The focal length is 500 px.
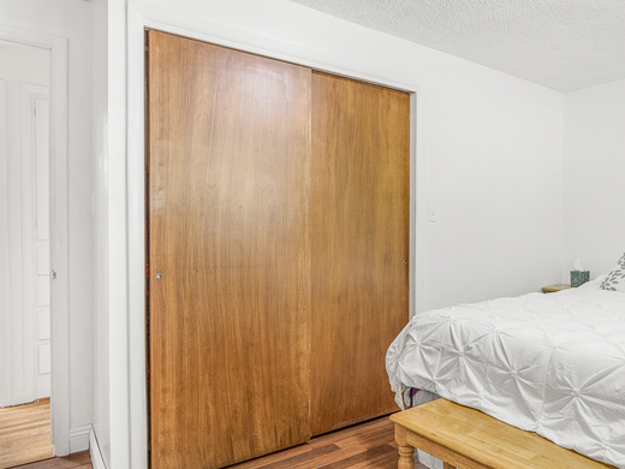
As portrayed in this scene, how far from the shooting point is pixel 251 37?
2.79 metres

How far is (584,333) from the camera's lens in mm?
1833

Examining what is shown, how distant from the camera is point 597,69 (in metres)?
3.50

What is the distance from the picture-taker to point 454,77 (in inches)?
139

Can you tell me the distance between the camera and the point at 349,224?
3.11 metres

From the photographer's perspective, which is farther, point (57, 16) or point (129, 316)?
point (57, 16)

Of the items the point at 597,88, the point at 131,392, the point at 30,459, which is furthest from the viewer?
the point at 597,88

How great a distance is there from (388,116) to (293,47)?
28.3 inches

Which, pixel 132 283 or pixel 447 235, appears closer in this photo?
pixel 132 283

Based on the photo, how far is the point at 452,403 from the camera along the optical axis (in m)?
2.09

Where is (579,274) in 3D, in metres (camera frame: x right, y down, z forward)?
(2.20, 0.33, 3.72)

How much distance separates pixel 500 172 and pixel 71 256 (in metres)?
2.85

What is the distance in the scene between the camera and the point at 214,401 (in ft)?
8.66

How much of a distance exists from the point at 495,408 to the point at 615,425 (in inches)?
20.9

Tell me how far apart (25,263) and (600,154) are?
4.30 m

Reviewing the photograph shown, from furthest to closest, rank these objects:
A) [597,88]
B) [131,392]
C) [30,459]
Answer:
[597,88] > [30,459] > [131,392]

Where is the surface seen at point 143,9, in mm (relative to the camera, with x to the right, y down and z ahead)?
(-695, -989, 2561)

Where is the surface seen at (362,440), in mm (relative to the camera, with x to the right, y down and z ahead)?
(304, 1200, 2839)

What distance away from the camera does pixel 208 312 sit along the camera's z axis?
8.71ft

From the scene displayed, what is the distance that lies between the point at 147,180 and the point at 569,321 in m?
2.05

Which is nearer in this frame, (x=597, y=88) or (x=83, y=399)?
(x=83, y=399)

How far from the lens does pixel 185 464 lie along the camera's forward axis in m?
2.57

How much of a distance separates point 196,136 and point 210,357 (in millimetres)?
1080
